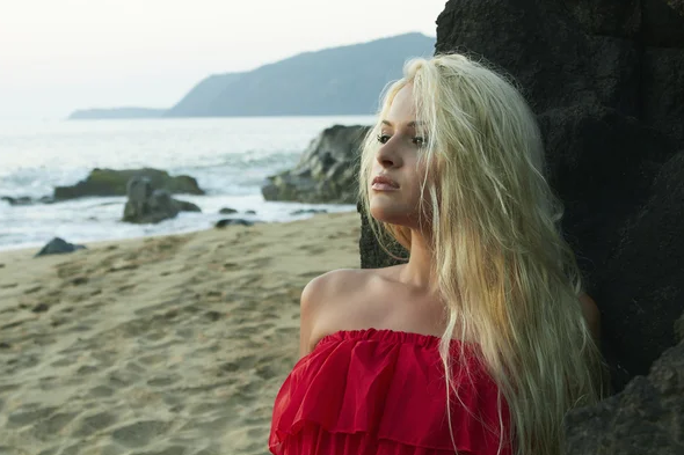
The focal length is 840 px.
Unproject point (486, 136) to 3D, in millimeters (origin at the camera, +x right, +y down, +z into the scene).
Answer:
(344, -219, 2014)

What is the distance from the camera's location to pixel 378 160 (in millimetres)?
2078

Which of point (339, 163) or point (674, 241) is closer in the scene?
point (674, 241)

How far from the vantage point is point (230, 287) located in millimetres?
6235

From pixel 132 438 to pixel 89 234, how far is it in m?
9.37

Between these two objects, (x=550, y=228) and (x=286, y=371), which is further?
(x=286, y=371)

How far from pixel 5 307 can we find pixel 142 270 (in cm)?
130

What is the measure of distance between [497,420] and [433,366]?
0.19m

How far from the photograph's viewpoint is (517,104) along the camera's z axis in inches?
81.8

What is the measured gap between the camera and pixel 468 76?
2041 mm

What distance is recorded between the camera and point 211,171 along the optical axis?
26.5 m

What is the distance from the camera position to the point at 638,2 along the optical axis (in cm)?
245

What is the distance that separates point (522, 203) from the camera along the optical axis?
2.03m

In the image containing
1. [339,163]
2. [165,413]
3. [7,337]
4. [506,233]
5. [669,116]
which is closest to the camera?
[506,233]

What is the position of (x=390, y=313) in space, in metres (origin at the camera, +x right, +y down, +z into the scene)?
(0.12, 0.21, 2.11)

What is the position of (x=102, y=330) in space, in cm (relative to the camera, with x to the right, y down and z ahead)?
(-152, 66, 537)

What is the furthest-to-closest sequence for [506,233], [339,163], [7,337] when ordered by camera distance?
[339,163] > [7,337] > [506,233]

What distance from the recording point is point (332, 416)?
1.96 metres

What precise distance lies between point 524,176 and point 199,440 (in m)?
2.24

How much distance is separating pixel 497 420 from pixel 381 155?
683 millimetres

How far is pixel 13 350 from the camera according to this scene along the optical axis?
16.6ft

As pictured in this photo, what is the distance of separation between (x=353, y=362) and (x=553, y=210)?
2.28ft

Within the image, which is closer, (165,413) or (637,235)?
(637,235)
